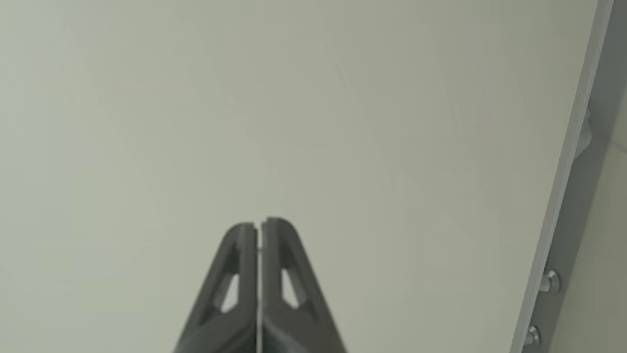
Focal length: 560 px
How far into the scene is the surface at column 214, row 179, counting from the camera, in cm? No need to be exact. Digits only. 68
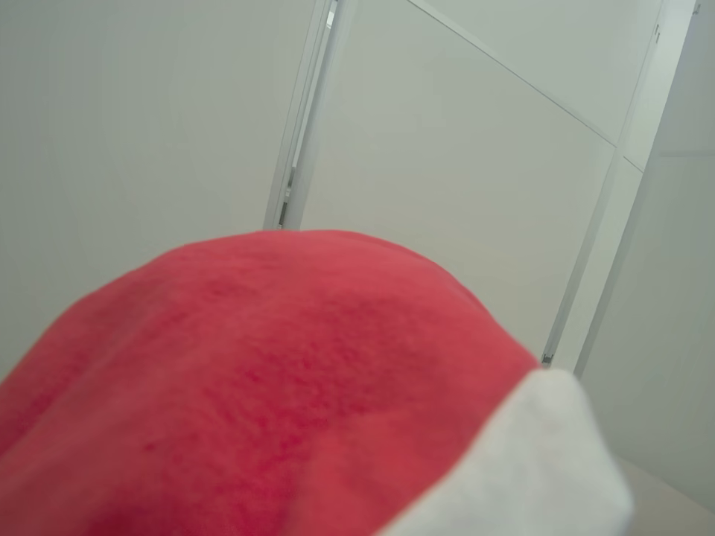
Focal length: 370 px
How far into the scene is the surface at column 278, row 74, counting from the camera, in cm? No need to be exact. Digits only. 72
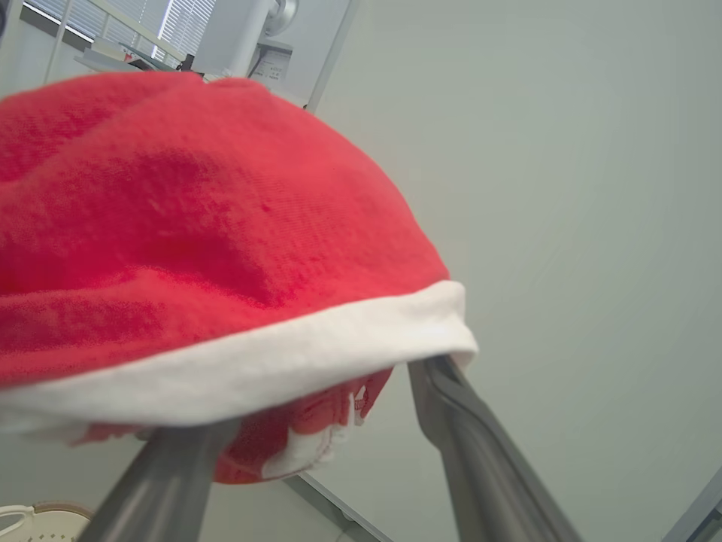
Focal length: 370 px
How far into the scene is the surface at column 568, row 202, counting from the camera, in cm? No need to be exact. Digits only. 64
